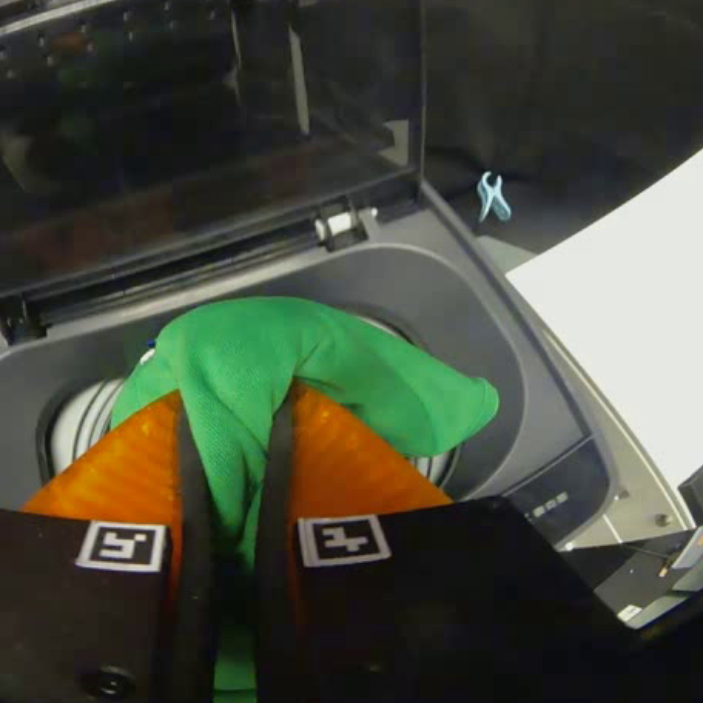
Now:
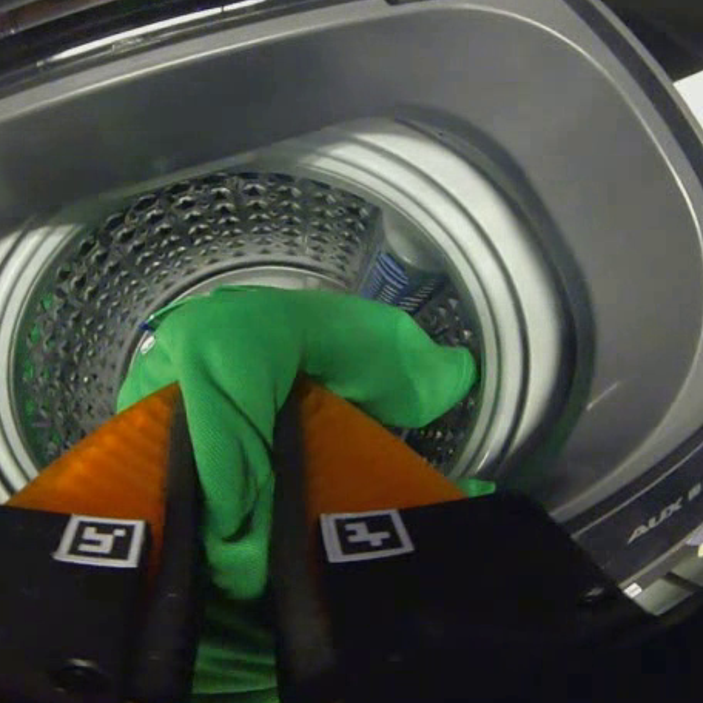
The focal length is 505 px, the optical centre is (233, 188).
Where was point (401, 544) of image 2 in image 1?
on the gripper
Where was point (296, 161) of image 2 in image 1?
hidden
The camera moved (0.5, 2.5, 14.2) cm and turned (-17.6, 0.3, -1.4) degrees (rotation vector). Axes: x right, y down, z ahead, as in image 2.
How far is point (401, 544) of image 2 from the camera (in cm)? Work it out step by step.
Same point in image 1: it moves with the camera, so can't triangulate
Estimated depth ≈ 5.6 cm
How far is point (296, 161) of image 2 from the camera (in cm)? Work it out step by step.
Same point in image 1: hidden, so can't triangulate
Estimated depth ≈ 21.7 cm
